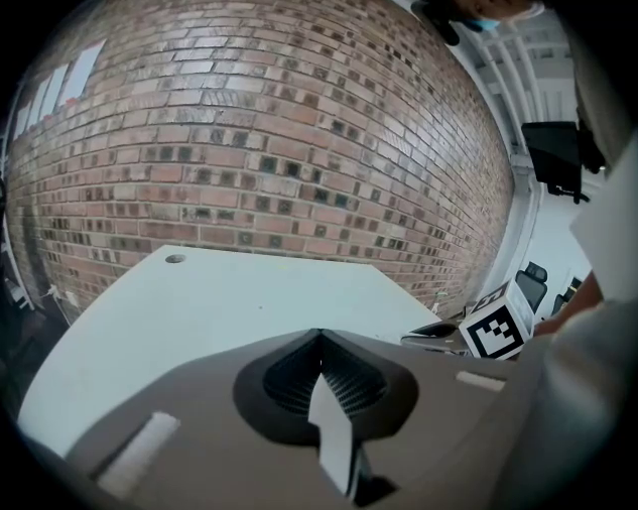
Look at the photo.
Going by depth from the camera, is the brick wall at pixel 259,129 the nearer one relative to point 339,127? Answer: yes
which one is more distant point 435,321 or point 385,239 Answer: point 385,239
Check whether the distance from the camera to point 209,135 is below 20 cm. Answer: no
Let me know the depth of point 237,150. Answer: 35.9 cm
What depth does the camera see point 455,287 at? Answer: 119.8 cm
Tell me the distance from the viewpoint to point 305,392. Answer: 8.3 cm
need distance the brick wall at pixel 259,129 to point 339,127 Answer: 25.6 cm
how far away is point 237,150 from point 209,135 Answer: 10.2 cm
